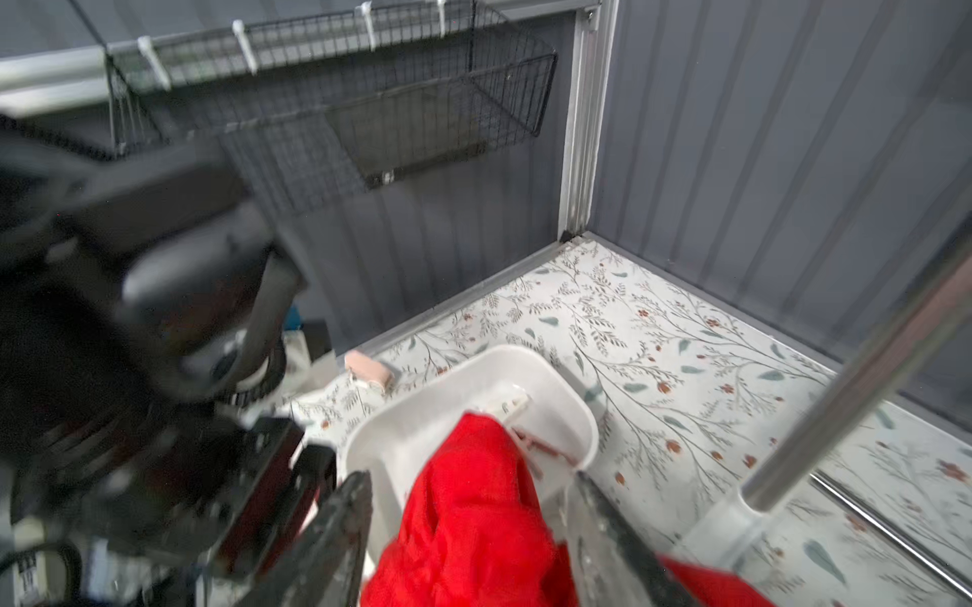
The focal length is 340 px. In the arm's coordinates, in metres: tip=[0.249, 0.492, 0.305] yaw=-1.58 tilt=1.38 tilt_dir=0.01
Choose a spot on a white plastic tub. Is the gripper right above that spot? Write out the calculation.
White plastic tub: pixel (393, 443)
Where the gripper would land: below the image
Error right in the image ≈ -0.113 m
Error up in the image ≈ 0.170 m
Image right, in the arm's axes = (cos(yaw), sin(yaw)) = (cos(-1.58), sin(-1.58)) = (-0.009, -1.000)
Image up, in the arm's axes = (-sin(yaw), cos(yaw)) = (1.000, -0.009)
Move = error right * image right + error up * image up = -0.113 * (-0.009, -1.000) + 0.170 * (1.000, -0.009) = (0.171, 0.111) m
New position = tip + move = (0.249, 0.492) + (0.171, 0.111) = (0.420, 0.603) m
Length of the move = sqrt(0.171^2 + 0.111^2) = 0.204 m
Lined up (within 0.02 m)? 0.204 >= 0.02, so no
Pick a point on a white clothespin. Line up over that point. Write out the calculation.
White clothespin: pixel (147, 49)
Where the gripper would land: below the image
Error right in the image ≈ -0.275 m
Error up in the image ≈ 0.307 m
Image right, in the arm's axes = (cos(yaw), sin(yaw)) = (cos(-1.58), sin(-1.58)) = (-0.009, -1.000)
Image up, in the arm's axes = (-sin(yaw), cos(yaw)) = (1.000, -0.009)
Move = error right * image right + error up * image up = -0.275 * (-0.009, -1.000) + 0.307 * (1.000, -0.009) = (0.309, 0.272) m
New position = tip + move = (0.249, 0.492) + (0.309, 0.272) = (0.558, 0.764) m
Length of the move = sqrt(0.309^2 + 0.272^2) = 0.412 m
Already lined up (within 0.02 m)? 0.412 >= 0.02, so no
